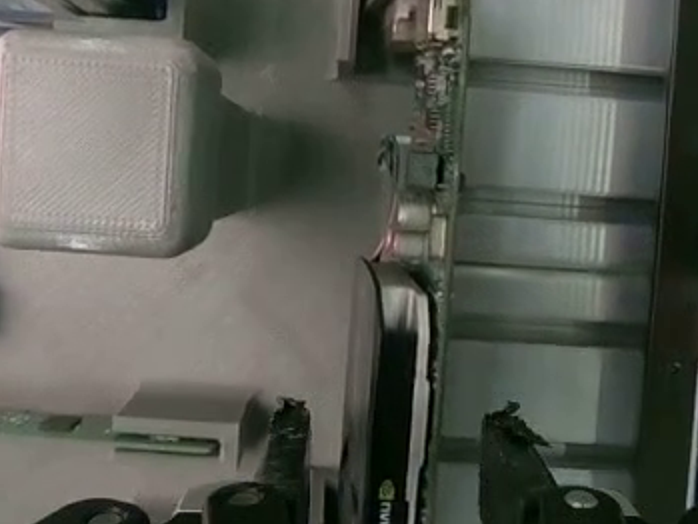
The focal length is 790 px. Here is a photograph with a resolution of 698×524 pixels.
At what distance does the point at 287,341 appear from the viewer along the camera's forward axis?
0.249 meters

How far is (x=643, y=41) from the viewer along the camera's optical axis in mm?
242

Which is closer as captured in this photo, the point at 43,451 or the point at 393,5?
the point at 393,5

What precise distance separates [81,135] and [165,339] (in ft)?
0.508

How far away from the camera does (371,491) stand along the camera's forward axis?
0.573 feet

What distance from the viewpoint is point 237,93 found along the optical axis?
239mm

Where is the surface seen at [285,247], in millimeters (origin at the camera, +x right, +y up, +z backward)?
(-20, 5, -245)

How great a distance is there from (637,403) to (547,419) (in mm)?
29

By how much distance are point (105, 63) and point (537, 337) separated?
0.186 m

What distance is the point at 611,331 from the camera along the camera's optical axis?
25.2 cm

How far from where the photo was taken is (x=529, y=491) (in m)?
0.115

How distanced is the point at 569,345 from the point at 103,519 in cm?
18.4

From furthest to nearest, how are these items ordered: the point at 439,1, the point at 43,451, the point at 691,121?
the point at 43,451, the point at 691,121, the point at 439,1

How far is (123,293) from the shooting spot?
0.246m

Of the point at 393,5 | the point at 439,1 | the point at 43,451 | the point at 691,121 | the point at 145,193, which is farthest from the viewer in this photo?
the point at 43,451

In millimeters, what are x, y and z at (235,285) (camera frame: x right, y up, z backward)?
(-35, -7, -246)

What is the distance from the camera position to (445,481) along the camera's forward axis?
25.8 centimetres

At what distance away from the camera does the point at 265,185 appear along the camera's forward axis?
243 mm

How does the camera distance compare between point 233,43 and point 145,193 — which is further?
point 233,43

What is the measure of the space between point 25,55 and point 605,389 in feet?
0.686

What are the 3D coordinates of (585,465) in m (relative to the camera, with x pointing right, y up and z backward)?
(0.076, -0.065, -0.256)
